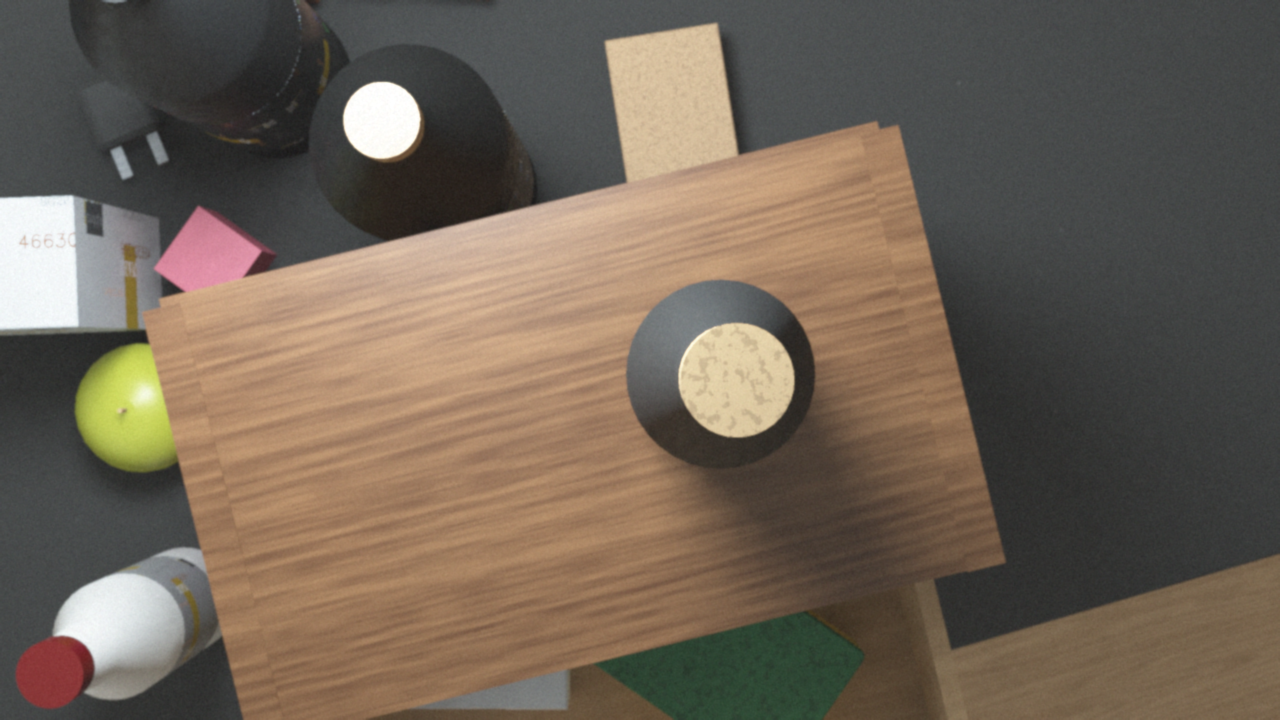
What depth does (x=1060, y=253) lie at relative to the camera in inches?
39.68

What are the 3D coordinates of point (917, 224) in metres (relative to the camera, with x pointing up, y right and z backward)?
(0.054, 0.110, -0.689)

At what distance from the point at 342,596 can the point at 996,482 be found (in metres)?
0.45

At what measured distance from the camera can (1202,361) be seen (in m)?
1.01

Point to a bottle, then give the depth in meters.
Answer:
(124, 632), 0.838 meters

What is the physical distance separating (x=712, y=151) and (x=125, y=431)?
0.36 m

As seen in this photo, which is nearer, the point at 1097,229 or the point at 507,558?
the point at 507,558

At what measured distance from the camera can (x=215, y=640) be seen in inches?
39.40

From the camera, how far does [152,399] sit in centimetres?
94.5

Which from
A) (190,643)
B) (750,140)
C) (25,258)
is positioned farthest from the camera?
(750,140)

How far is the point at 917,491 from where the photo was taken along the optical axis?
2.266 feet

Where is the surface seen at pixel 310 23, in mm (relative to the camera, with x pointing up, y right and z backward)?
(170, -167, -884)

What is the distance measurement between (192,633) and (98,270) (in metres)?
0.19

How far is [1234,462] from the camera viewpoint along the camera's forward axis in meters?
1.01

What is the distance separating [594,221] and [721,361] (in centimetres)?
24.0

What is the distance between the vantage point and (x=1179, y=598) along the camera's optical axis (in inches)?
67.55

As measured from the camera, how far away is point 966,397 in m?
1.01

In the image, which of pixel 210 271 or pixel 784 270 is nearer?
pixel 784 270
